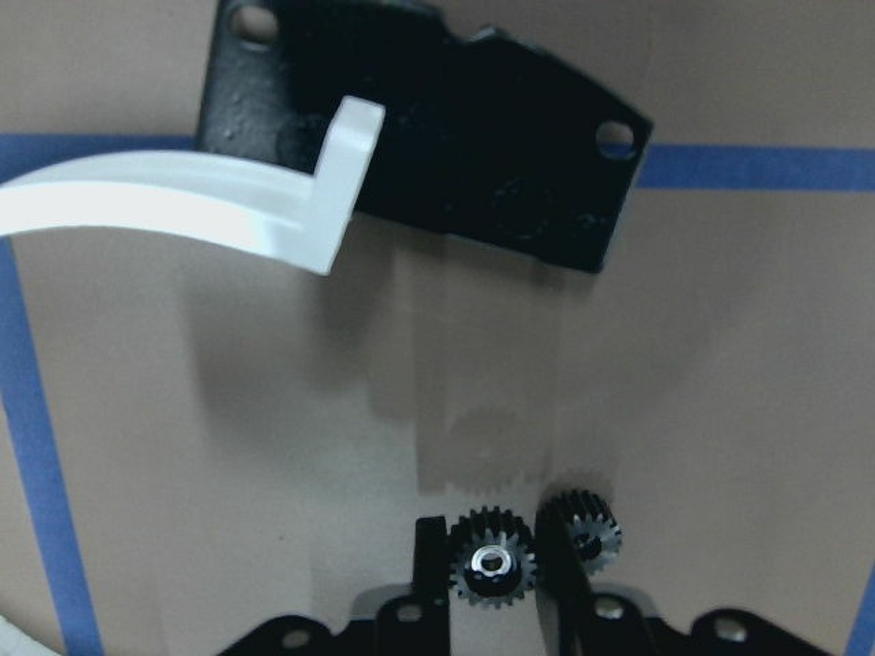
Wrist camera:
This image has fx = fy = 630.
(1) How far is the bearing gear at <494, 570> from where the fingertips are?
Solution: approx. 0.006 m
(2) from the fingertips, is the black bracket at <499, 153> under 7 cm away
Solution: no
